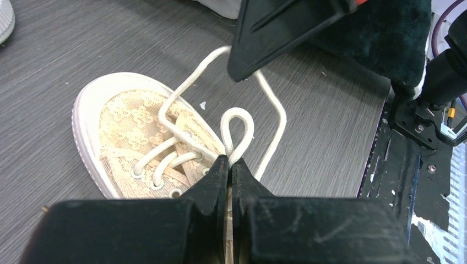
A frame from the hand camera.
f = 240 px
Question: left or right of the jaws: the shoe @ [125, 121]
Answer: Easy: left.

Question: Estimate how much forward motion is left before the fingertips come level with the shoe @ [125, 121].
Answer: Something like 3.9 centimeters.

